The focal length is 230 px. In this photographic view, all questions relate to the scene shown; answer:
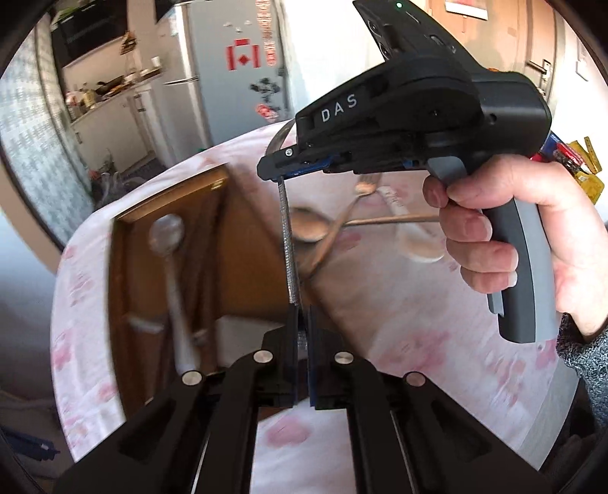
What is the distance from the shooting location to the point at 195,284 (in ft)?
0.623

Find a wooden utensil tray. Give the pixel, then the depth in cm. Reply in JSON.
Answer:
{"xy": [247, 228], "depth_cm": 22.6}

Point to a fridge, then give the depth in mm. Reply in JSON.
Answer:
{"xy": [232, 68], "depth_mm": 616}

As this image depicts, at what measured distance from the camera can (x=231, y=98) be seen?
2.293 feet

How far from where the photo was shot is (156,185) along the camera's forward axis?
312 mm

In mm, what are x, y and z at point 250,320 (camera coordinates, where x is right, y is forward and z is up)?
(-38, 164, -50)

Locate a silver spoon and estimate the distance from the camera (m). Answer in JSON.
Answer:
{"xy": [171, 262], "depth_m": 0.207}

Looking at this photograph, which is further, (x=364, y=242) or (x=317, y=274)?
(x=364, y=242)

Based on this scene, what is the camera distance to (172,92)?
0.681 m

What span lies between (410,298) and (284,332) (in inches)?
5.16

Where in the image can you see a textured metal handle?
[287, 243]

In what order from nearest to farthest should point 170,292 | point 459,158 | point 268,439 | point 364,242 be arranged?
point 459,158, point 268,439, point 170,292, point 364,242

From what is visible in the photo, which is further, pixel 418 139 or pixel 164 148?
pixel 164 148

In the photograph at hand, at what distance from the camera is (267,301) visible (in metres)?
0.178

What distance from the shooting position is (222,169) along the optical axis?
274 millimetres

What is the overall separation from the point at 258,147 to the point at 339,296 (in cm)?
29.6

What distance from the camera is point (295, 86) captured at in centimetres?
82.8

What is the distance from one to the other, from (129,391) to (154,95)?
4.013ft

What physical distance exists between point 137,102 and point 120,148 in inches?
18.96

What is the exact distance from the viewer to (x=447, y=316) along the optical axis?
16.7 centimetres

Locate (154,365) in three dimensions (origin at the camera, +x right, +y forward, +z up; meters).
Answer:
(-0.116, 0.141, -0.090)
